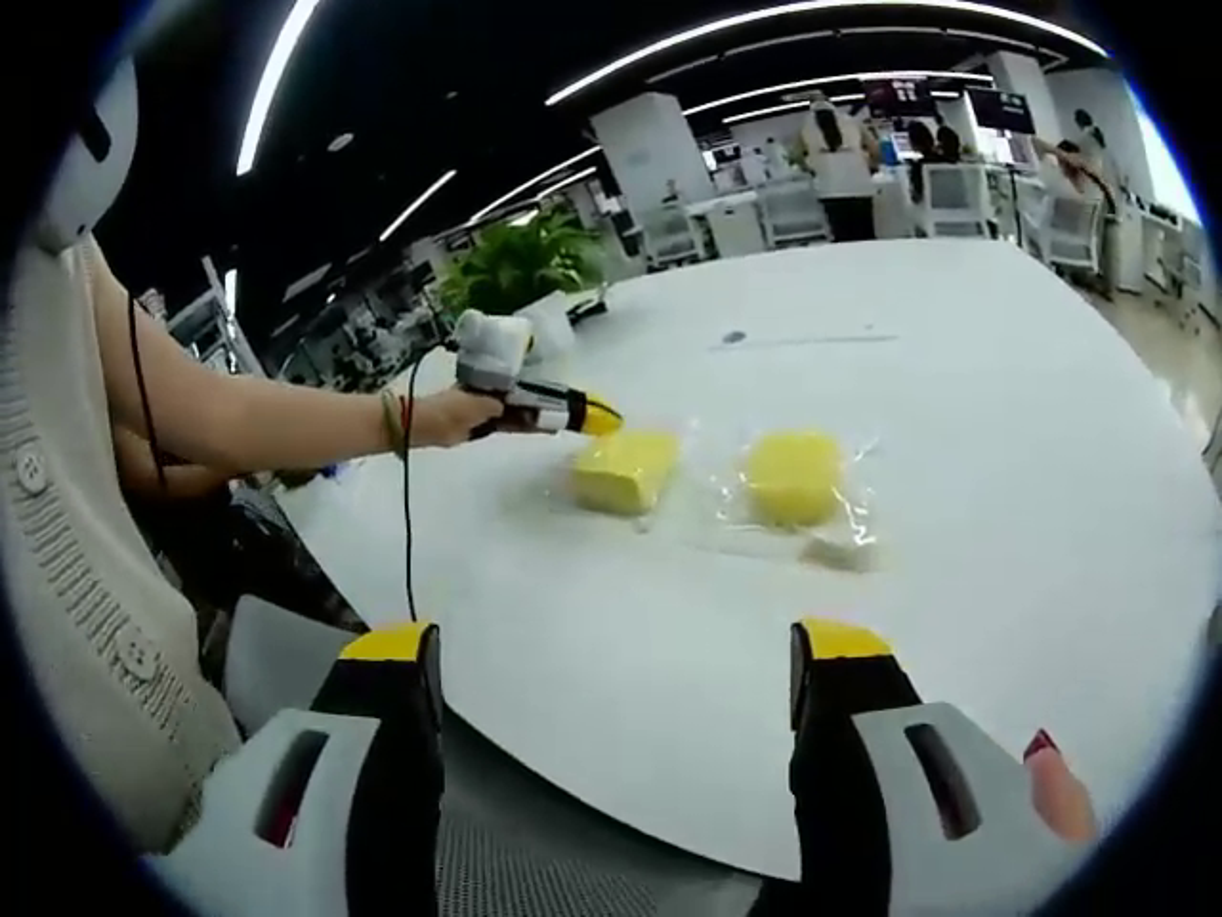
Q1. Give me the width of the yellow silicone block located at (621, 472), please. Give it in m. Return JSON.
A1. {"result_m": 0.091}

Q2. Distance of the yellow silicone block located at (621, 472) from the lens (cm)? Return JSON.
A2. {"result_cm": 36.1}

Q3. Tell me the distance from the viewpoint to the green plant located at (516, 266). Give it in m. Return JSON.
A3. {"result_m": 0.731}

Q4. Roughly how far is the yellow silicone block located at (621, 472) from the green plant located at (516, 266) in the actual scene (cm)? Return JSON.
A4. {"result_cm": 57.5}

